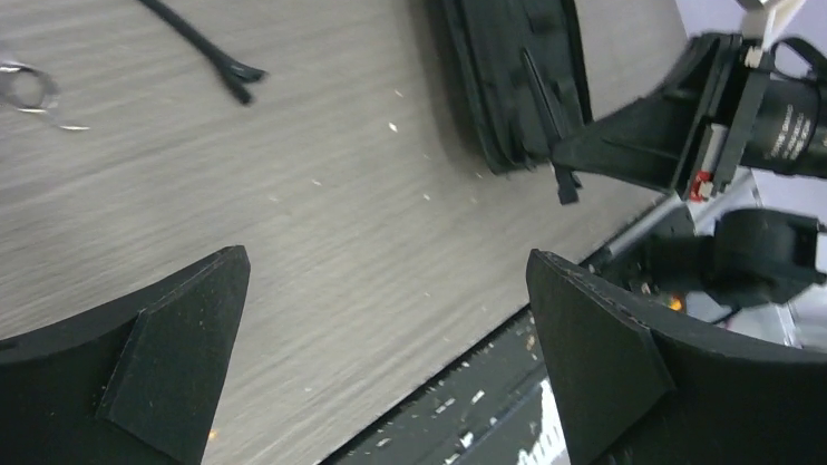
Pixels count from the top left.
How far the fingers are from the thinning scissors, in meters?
0.233
